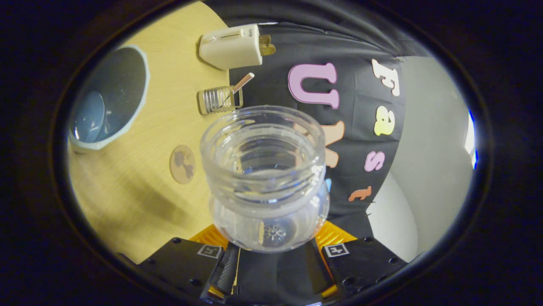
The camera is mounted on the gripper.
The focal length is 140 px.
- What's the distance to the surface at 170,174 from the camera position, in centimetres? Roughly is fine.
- I'd say 20cm.
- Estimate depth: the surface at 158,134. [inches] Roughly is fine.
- Estimated at 7in.
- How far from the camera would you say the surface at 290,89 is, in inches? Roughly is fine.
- The depth is 27in.
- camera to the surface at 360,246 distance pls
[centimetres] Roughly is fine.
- The depth is 6cm.
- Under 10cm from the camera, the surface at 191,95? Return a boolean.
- False
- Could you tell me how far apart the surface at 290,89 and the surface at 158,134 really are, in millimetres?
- roughly 714mm
